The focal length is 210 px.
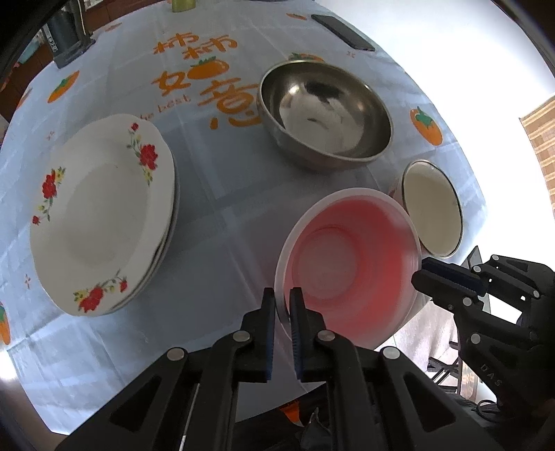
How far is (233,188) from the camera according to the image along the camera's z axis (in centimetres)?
18.7

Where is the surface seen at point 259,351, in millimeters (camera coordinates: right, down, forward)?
(-8, 45, 76)

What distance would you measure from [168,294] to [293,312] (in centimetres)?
12.1

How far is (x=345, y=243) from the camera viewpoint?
17.8 cm

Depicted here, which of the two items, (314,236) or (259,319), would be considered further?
(314,236)

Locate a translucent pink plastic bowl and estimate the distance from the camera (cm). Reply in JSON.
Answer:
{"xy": [347, 263], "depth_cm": 17.9}

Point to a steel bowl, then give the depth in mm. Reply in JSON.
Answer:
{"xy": [326, 111], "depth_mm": 193}

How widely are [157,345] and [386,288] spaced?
205 mm

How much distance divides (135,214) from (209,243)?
0.239 feet

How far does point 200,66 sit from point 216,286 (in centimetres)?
28.3

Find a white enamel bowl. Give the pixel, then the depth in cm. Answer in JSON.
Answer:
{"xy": [432, 207], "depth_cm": 21.3}

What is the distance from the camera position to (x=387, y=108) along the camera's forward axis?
0.825ft

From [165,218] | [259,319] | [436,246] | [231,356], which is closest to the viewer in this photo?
[231,356]

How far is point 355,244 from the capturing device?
0.18 meters

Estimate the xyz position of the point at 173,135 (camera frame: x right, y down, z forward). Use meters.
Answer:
(-0.110, -0.107, 0.183)

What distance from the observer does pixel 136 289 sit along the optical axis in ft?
0.40

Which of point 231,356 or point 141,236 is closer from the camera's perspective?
point 231,356

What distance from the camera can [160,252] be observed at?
130 mm

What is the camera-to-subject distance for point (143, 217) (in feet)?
0.48

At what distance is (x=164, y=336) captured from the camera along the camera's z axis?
15.4 centimetres
